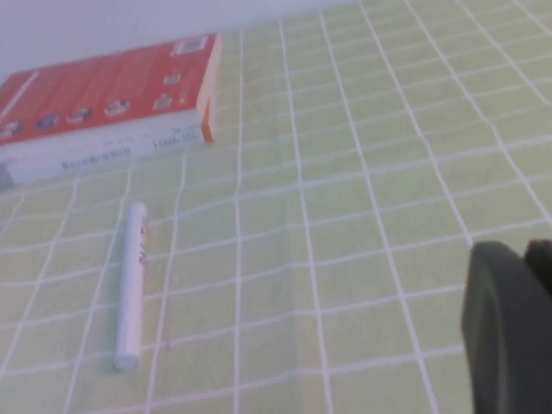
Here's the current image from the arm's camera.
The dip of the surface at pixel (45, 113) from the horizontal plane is 1 degree.
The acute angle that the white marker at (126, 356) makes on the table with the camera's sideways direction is 82 degrees.
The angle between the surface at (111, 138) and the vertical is 10 degrees.
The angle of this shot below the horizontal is 36 degrees.
